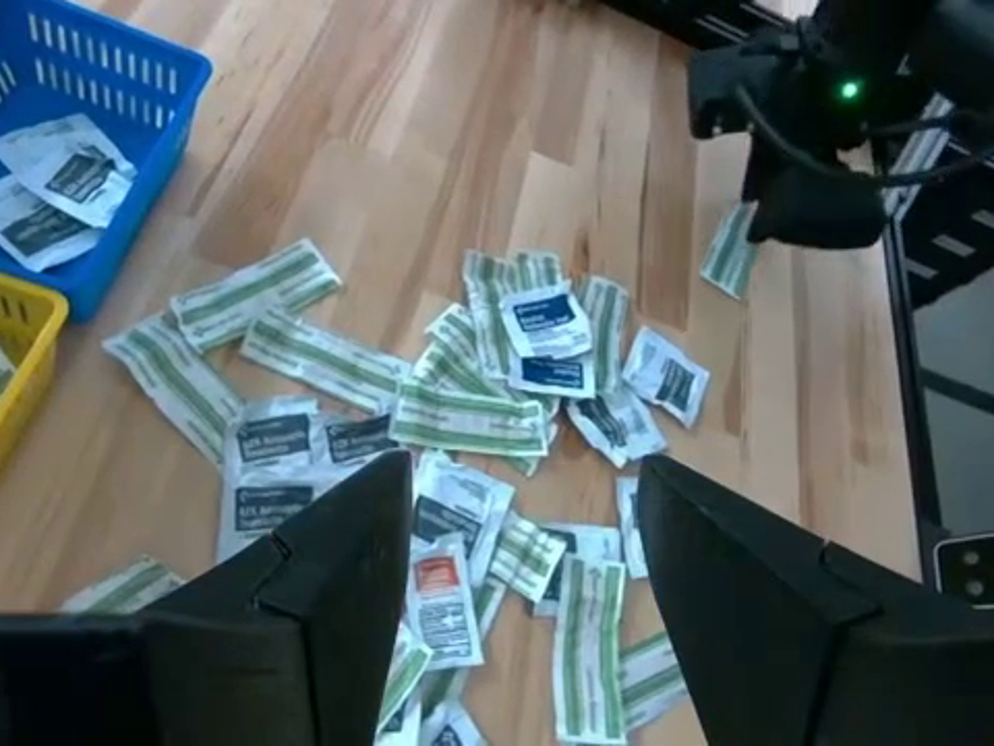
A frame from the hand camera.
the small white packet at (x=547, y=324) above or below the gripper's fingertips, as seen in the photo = above
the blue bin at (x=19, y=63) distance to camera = 350 mm
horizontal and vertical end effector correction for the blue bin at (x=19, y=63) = left 250 mm / up 92 mm
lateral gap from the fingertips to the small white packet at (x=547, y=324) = right 34 mm
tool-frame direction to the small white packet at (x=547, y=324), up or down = down
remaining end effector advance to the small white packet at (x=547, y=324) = 294 mm
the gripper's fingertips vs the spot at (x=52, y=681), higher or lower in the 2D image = higher
